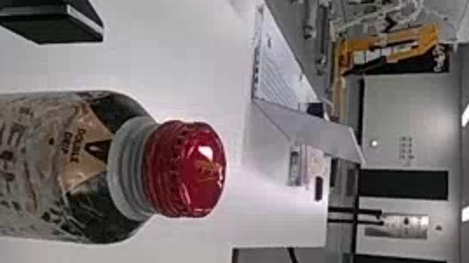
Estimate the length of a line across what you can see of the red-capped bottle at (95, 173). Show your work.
Actual size ≈ 5.9 cm
Edges: (95, 93), (95, 242)
Size in pixels = 242 − 93 = 149 px
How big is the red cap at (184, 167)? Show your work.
Actual size ≈ 3.5 cm
Edges: (184, 122), (184, 216)
Size in pixels = 216 − 122 = 94 px
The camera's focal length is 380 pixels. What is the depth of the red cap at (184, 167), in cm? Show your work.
Distance from the camera = focal length × actual size / size in pixels = 380 × 3.5 / 94 = 14.1 cm
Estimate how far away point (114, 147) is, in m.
0.14
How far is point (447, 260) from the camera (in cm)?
818.6
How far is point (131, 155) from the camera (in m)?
0.14
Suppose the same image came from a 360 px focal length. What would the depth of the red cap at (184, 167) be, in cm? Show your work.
Distance from the camera = focal length × actual size / size in pixels = 360 × 3.5 / 94 = 13.4 cm
